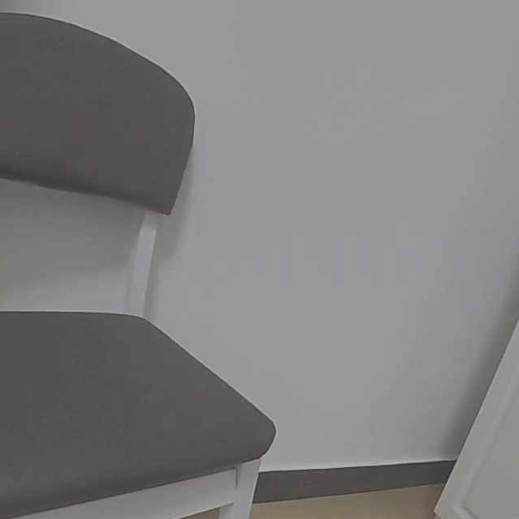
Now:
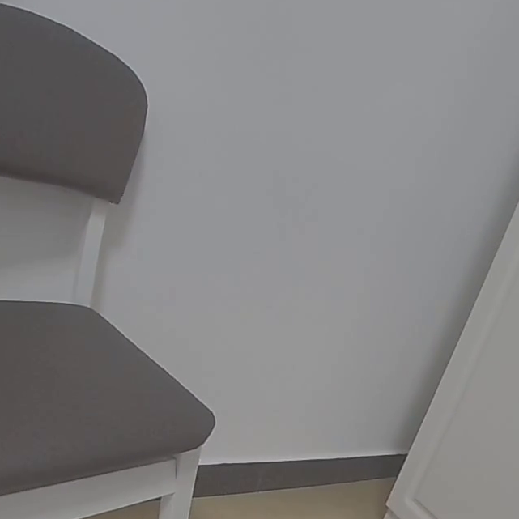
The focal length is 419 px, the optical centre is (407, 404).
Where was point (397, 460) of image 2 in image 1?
[446, 467]
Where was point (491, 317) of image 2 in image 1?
out of view
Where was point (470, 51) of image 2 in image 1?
[509, 54]
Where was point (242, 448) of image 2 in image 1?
[294, 456]
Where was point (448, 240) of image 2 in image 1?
[494, 245]
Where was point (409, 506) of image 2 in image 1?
[457, 513]
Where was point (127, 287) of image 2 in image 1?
[180, 297]
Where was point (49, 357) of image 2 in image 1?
[107, 368]
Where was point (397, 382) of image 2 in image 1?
[444, 388]
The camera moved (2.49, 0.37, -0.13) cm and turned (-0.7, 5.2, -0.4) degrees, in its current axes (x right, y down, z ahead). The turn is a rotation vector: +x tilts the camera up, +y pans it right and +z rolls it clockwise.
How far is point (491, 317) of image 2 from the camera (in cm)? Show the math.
In image 1: out of view, so can't triangulate
Depth by eye ≈ 85.2 cm
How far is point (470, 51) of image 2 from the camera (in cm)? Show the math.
In image 1: (509, 54)
Lens distortion: too large to triangulate
Depth by eye ≈ 75.5 cm
